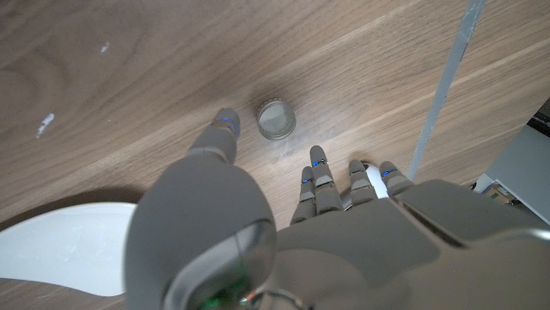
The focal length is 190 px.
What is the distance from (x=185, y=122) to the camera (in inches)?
7.30

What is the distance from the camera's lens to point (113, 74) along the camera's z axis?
0.474ft

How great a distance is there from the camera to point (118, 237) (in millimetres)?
250

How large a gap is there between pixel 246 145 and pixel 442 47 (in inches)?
9.26

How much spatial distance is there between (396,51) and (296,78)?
4.24 inches

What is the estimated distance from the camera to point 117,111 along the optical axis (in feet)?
0.53

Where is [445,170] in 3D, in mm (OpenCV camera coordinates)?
(380, 13, 427)

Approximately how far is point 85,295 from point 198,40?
487mm

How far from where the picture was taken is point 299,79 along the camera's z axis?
7.33 inches

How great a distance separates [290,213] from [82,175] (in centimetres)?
29.1

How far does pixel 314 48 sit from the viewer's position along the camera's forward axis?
6.71 inches

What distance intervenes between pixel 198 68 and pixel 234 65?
2.9 centimetres

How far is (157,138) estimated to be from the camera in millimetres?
189

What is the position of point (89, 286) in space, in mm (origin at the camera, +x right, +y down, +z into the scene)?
(-293, 176, 300)

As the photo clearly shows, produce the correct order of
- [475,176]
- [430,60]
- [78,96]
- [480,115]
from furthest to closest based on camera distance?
1. [475,176]
2. [480,115]
3. [430,60]
4. [78,96]

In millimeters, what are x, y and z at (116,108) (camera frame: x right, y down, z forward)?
(-135, -44, 161)

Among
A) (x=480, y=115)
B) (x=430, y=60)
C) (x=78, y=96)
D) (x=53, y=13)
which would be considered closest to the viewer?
(x=53, y=13)

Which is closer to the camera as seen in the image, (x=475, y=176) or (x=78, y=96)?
(x=78, y=96)

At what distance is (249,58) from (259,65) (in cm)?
1.0

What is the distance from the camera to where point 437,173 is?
16.72 inches

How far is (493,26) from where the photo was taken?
20.5cm

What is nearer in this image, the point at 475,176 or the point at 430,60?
the point at 430,60
